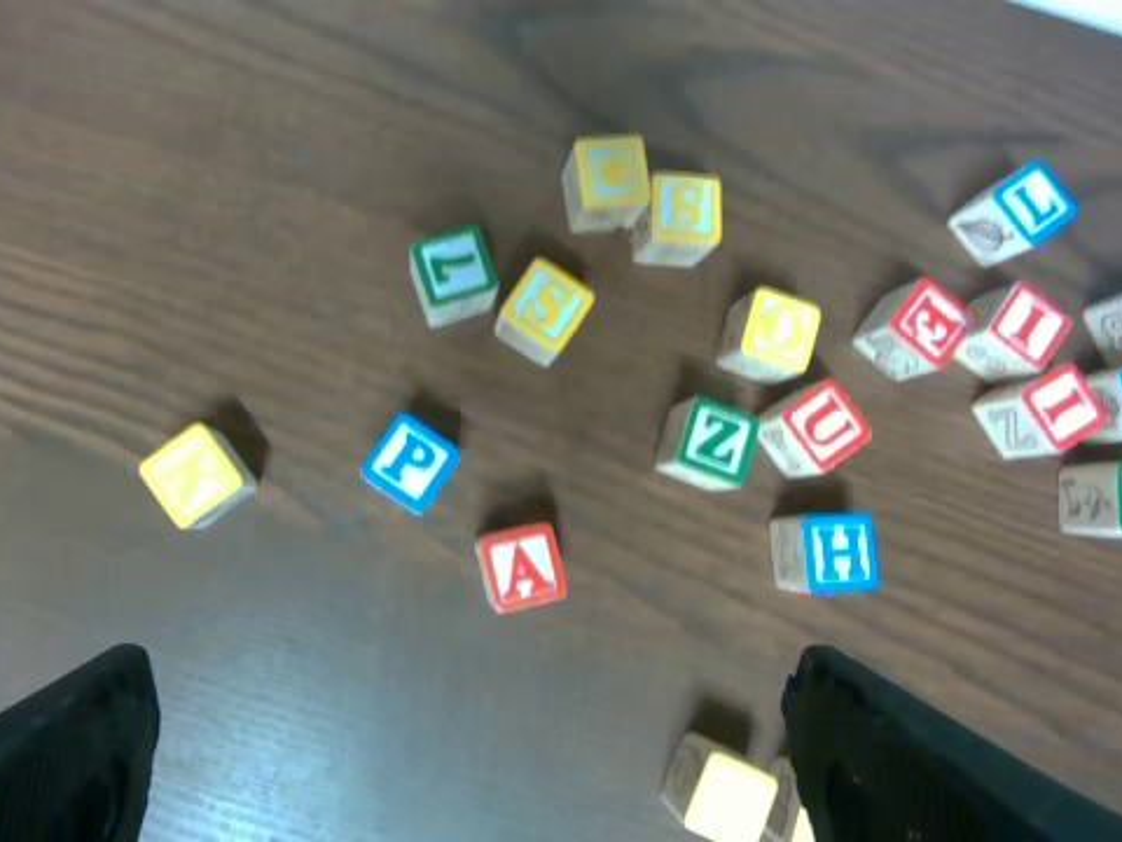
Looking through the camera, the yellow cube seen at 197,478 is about 0.30 meters away.
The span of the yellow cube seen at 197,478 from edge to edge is 0.03 meters.
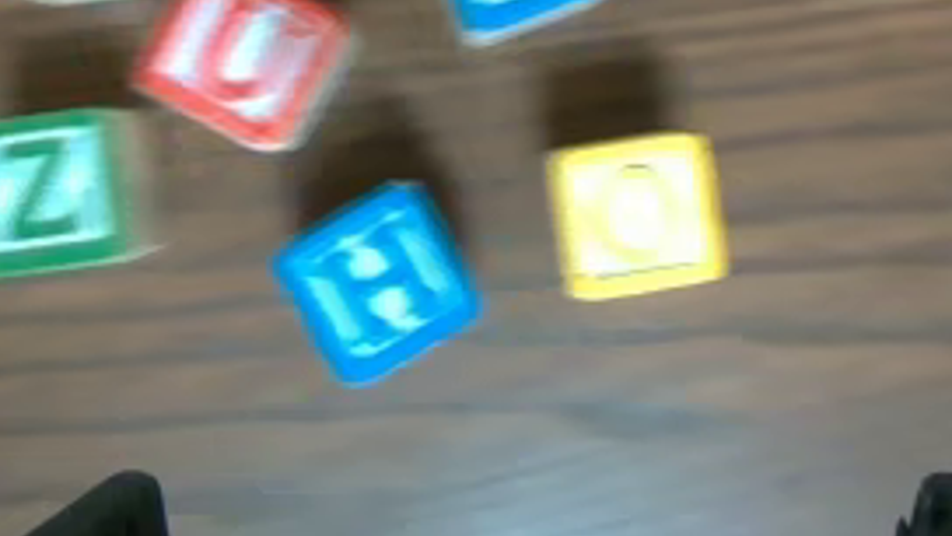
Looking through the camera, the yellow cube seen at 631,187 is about 0.23 meters away.
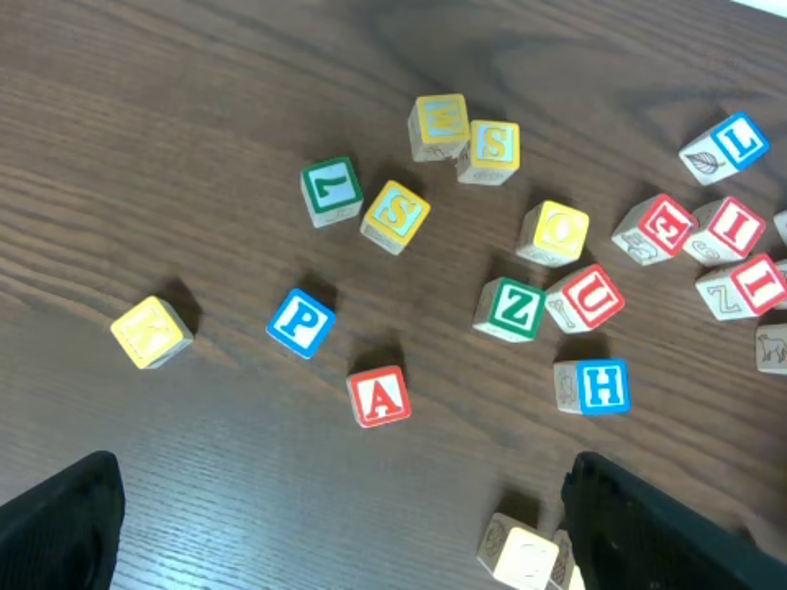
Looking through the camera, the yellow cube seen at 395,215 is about 0.31 meters away.
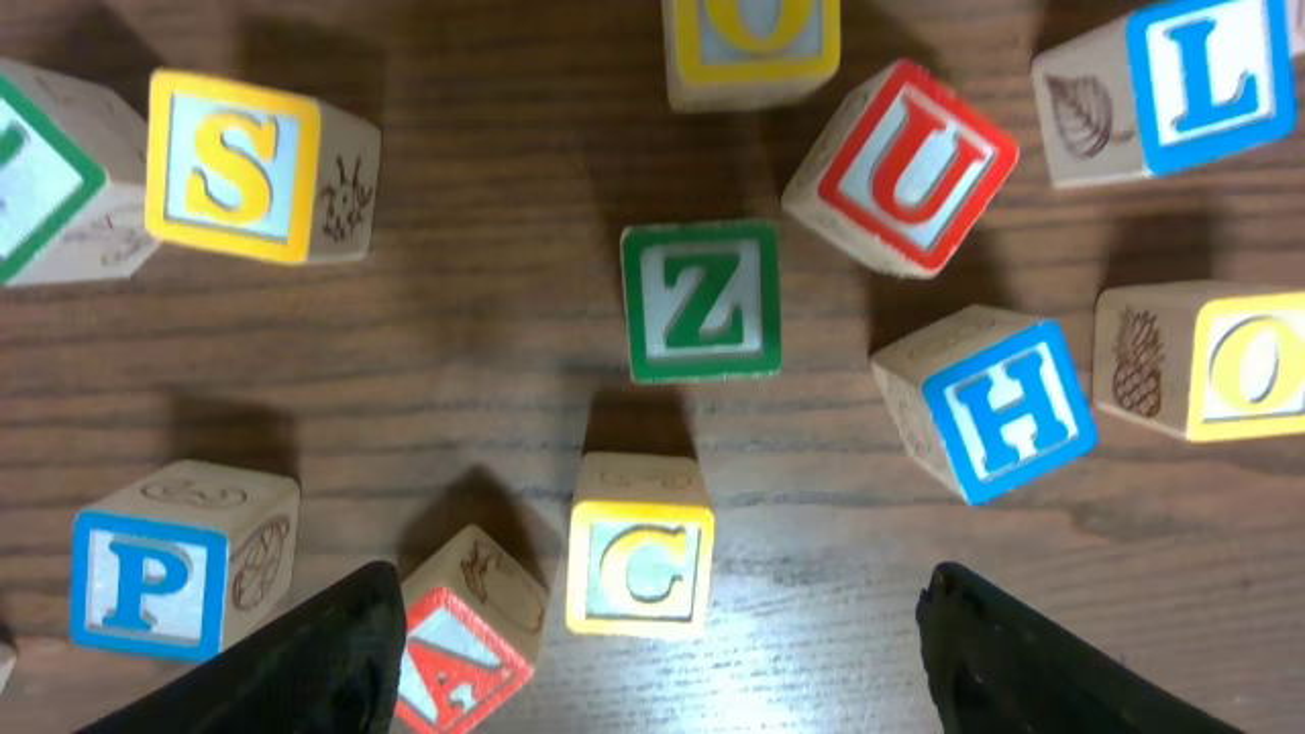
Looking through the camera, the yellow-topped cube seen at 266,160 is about 0.12 meters away.
